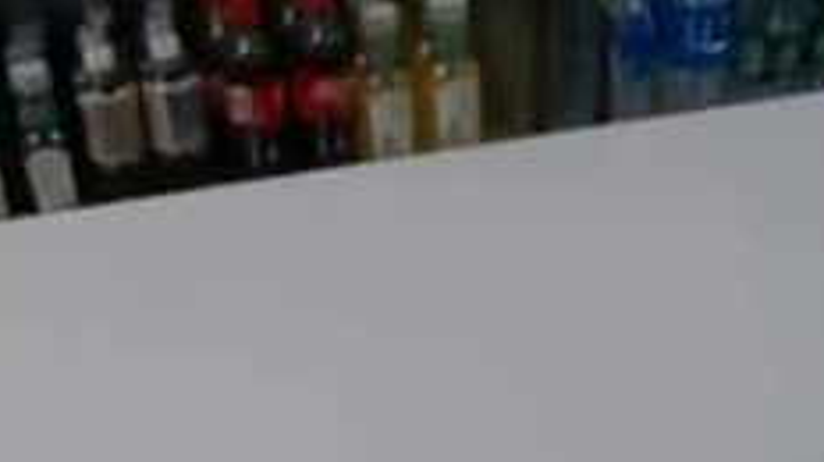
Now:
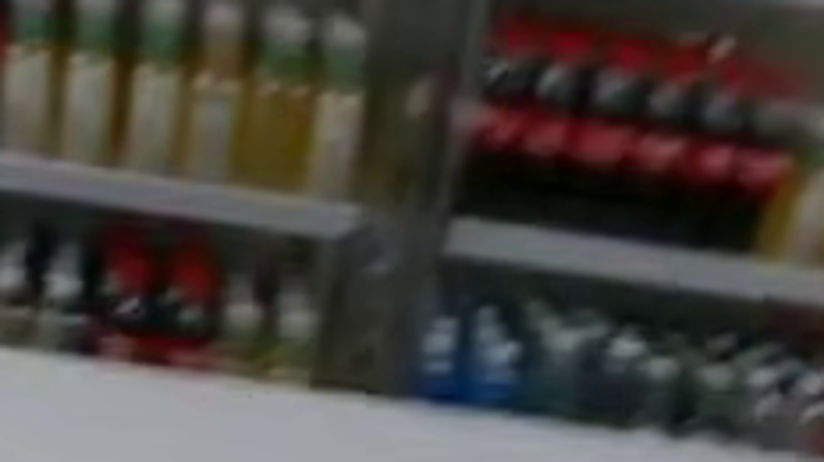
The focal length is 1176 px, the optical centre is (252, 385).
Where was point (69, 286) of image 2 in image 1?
[167, 46]
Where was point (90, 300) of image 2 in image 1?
[197, 54]
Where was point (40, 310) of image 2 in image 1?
[144, 85]
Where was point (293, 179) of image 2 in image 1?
out of view
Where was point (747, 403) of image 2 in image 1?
out of view
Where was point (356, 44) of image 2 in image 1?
out of view
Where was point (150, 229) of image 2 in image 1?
out of view
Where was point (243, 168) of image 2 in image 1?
out of view
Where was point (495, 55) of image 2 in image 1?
out of view
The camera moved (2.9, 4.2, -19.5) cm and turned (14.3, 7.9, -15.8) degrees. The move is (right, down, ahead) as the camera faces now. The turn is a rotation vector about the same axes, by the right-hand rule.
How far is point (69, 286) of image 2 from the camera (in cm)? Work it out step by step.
Same point in image 1: (167, 46)
Lens distortion: small
With the camera's turn undone = (167, 46) rotated by (-14.3, -7.9, 15.8) degrees = (64, 311)
Parallax in y = 311 - 286 = 25 px
Pixels from centre = 311 - 385 = -74 px
Depth = (focal length * move down - pixels from centre * move ahead) / parallax = (1176 * 4.2 - (-74) * (-19.5)) / 25 = (4939.2 - 1443) / 25 = 3496.2 / 25 = 139.8 cm
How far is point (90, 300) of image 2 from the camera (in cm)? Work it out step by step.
Same point in image 1: (197, 54)
Lens distortion: small
With the camera's turn undone = (197, 54) rotated by (-14.3, -7.9, 15.8) degrees = (90, 326)
Parallax in y = 326 - 300 = 26 px
Pixels from centre = 326 - 385 = -59 px
Depth = (focal length * move down - pixels from centre * move ahead) / parallax = (1176 * 4.2 - (-59) * (-19.5)) / 26 = (4939.2 - 1150.5) / 26 = 3788.7 / 26 = 145.7 cm
